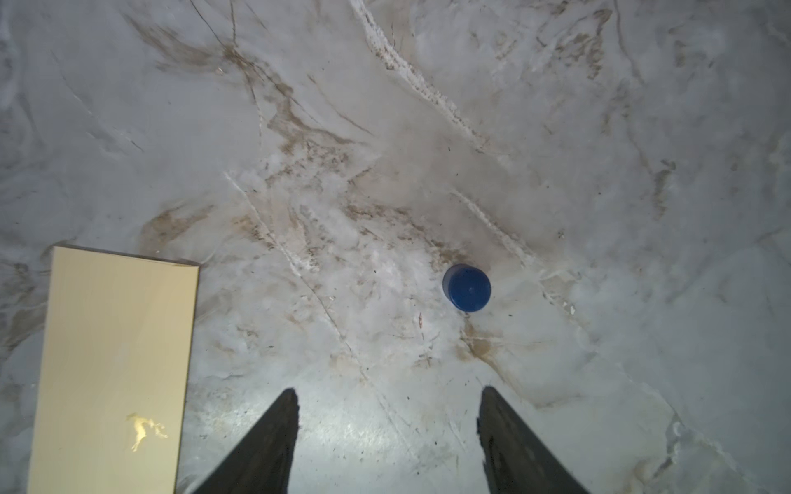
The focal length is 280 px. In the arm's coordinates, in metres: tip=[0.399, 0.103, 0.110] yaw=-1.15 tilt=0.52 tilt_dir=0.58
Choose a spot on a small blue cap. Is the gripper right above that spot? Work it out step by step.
Small blue cap: pixel (465, 282)
Where the gripper would land: (399, 331)
Offset right in the image ≈ 0.040 m
Offset up in the image ≈ 0.033 m
Image right, in the arm's axes = (cos(yaw), sin(yaw)) = (cos(-1.15), sin(-1.15)) = (0.408, -0.913)
Image up, in the arm's axes = (-sin(yaw), cos(yaw)) = (0.913, 0.408)
Move = offset right × image right + offset up × image up = 0.040 × (0.408, -0.913) + 0.033 × (0.913, 0.408) = (0.046, -0.023) m
New position = tip + move = (0.399, 0.103) + (0.046, -0.023) = (0.445, 0.080) m
Distance to move = √(0.046² + (-0.023)²) = 0.051 m
Lined up (within 0.02 m)? 0.051 ≥ 0.02, so no
